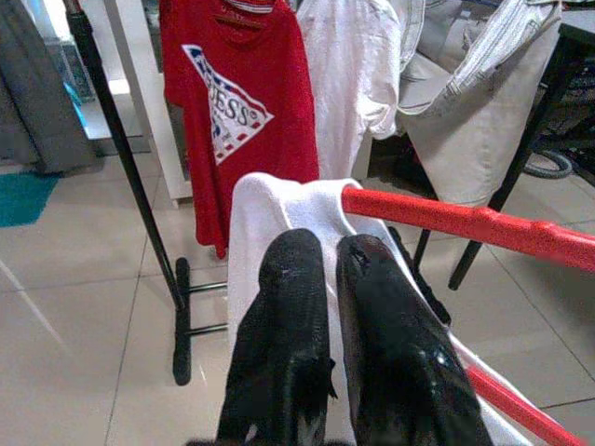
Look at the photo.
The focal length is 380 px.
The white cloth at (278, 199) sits 119 mm from the camera.
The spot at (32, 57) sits 1134 mm from the camera.
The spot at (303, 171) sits 612 mm from the camera.
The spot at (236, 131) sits 658 mm from the camera.
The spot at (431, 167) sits 785 mm from the camera.
